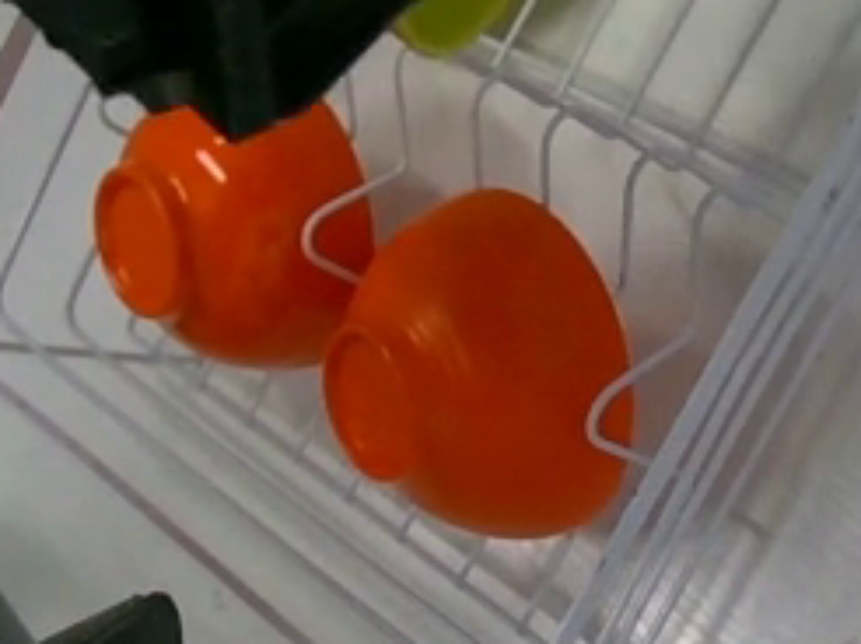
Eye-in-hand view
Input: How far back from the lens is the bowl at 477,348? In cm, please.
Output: Somewhere near 39.1 centimeters.
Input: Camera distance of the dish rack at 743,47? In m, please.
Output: Roughly 0.481 meters.
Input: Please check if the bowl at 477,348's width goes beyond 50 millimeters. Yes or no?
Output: yes
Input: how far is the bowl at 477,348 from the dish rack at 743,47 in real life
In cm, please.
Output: About 16.7 centimeters, straight-line.
